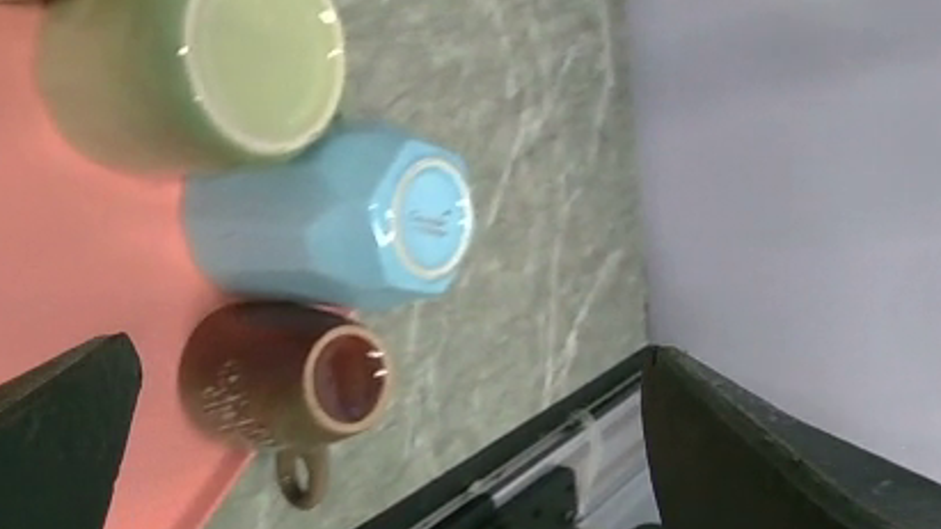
Is the blue mug at pixel 360,223 positioned on the right or on the left of the green mug at pixel 198,58, as seen in the image?
right
Is it true that advancing the gripper 0.09 metres would make its fingertips overshoot the green mug at pixel 198,58? (Y/N)
N.
Can you tell me whether moving the gripper 0.06 metres forward would bring its fingertips beyond the blue mug at pixel 360,223? (Y/N)
N.
When the blue mug at pixel 360,223 is moved to the green mug at pixel 198,58, is the motion up or down in the image?
up
